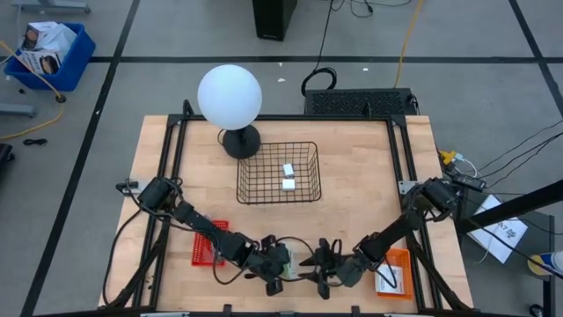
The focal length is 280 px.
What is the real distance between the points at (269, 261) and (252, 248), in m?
0.061
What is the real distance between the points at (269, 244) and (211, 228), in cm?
25.0
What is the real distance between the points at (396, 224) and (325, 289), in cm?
26.5
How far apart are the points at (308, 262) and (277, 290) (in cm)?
12.9
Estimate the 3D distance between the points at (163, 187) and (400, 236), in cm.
60.3
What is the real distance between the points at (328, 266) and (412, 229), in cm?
24.2
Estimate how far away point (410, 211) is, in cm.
66.7
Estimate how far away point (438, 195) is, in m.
0.653
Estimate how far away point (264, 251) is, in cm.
84.6
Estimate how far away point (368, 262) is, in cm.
76.8
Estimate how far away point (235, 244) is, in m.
0.759
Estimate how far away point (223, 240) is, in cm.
74.2
